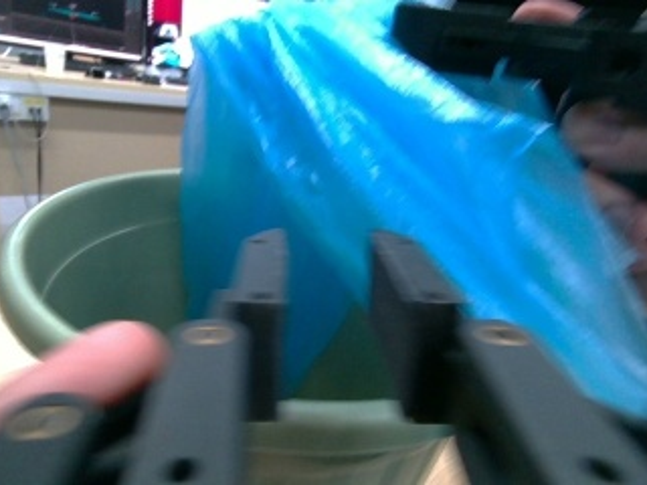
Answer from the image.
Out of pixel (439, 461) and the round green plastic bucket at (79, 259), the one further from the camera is pixel (439, 461).
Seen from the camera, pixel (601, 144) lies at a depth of 16.3 centimeters.
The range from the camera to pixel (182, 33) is 196.2 centimeters.
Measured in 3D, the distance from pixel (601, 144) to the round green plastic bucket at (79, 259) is 22.7 centimeters.
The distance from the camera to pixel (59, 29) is 165.1 centimeters.
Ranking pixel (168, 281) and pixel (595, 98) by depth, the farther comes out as pixel (168, 281).
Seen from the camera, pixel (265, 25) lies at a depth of 17.3 centimeters.
